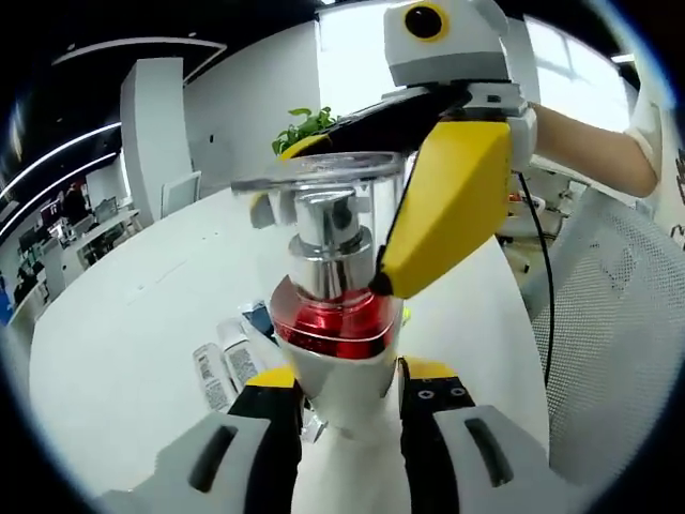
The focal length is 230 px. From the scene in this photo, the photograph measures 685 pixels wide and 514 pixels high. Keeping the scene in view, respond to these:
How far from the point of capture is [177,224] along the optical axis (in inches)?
24.35

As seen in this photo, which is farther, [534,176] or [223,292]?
[534,176]

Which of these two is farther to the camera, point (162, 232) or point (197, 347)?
point (162, 232)

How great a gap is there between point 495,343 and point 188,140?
160.78 inches

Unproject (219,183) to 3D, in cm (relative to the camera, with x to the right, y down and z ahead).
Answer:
(-190.4, -107.6, 286.3)

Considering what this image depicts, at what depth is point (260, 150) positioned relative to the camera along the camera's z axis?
2.493 meters

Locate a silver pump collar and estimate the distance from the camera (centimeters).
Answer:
(332, 288), 5.5 centimeters

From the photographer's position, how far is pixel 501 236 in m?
1.374

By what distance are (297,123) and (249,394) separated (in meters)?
2.746

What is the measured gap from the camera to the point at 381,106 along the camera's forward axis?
0.332ft

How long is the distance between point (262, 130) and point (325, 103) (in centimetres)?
86.6

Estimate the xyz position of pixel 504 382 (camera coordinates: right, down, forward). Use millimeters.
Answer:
(133, 107, 134)

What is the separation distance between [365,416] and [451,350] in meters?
0.125

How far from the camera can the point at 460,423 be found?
0.048 metres

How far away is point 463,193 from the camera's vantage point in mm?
45

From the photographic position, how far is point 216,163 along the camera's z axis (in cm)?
270.6

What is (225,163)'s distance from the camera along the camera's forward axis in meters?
2.678

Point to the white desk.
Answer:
[128,332]

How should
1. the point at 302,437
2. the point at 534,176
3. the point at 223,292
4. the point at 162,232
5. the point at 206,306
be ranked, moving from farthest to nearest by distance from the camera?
the point at 534,176 → the point at 162,232 → the point at 223,292 → the point at 206,306 → the point at 302,437
